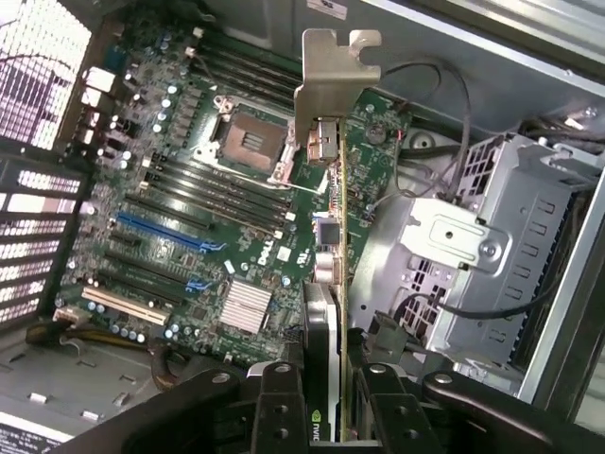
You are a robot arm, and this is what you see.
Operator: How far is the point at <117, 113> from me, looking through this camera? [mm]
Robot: 372 mm.
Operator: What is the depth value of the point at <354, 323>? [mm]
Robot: 398 mm.
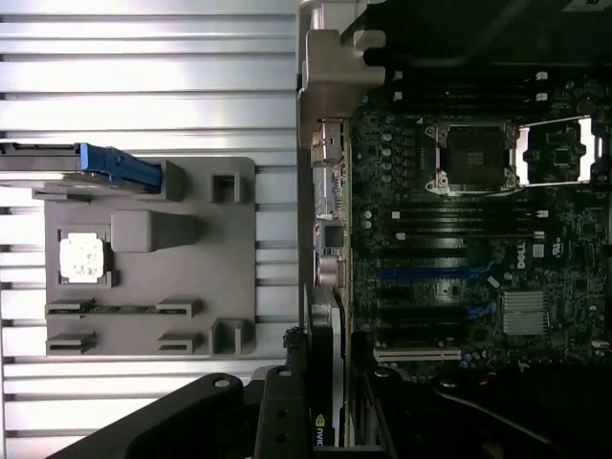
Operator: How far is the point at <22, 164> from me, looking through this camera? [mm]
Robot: 240 mm.
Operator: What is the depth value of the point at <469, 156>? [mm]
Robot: 379 mm.
